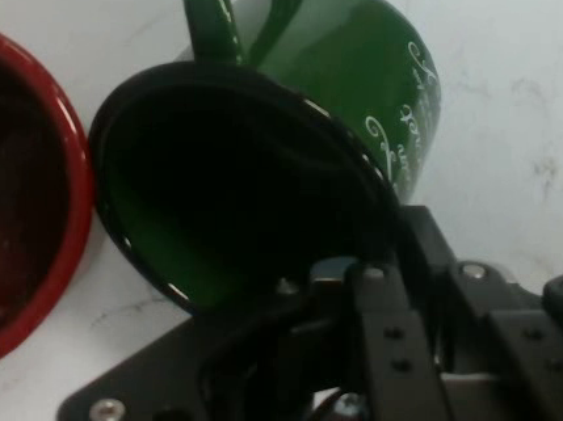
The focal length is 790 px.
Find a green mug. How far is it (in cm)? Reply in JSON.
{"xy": [255, 158], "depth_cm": 22.8}
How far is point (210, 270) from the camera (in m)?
0.22
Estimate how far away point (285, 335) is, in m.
0.13
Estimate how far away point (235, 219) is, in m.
0.23
